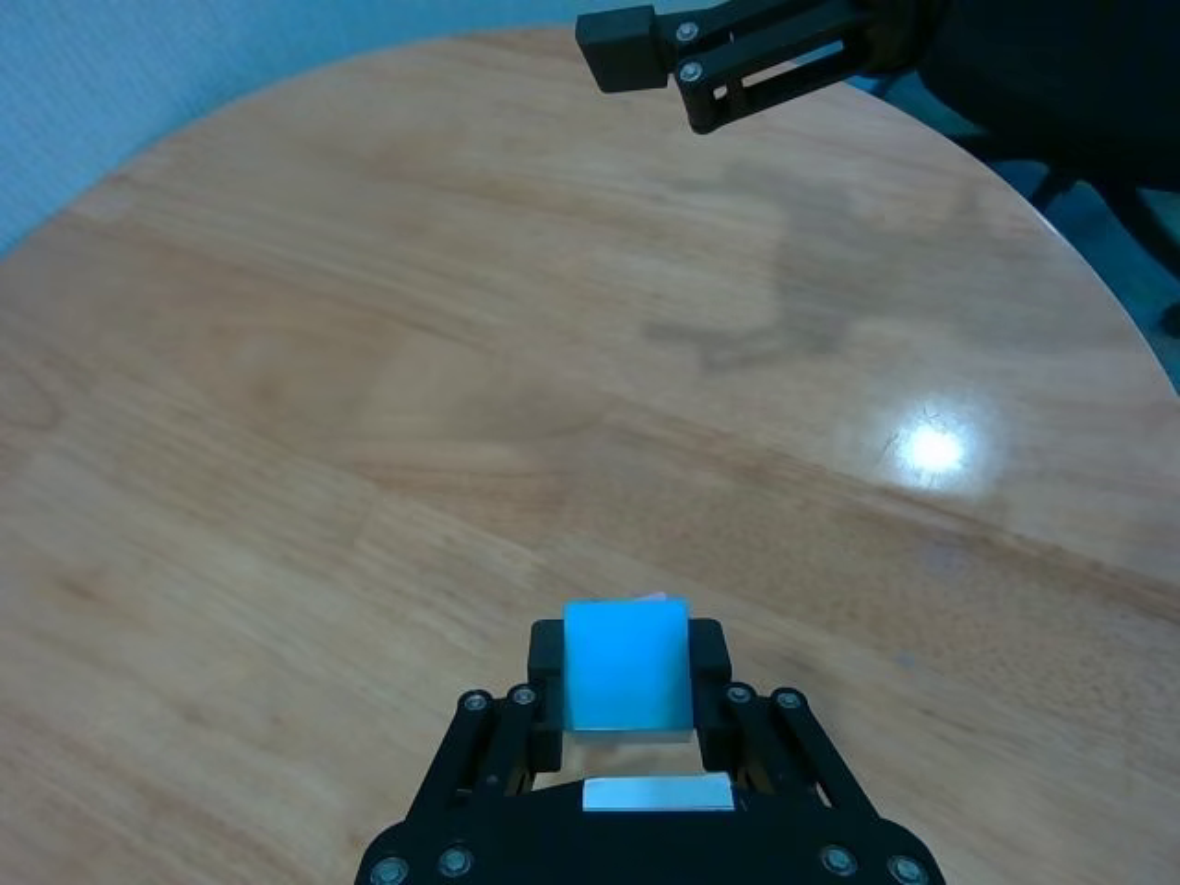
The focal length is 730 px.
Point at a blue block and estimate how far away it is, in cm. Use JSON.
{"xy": [629, 683], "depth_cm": 16.2}
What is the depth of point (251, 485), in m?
0.31
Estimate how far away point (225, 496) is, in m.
0.31
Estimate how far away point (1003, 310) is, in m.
0.31
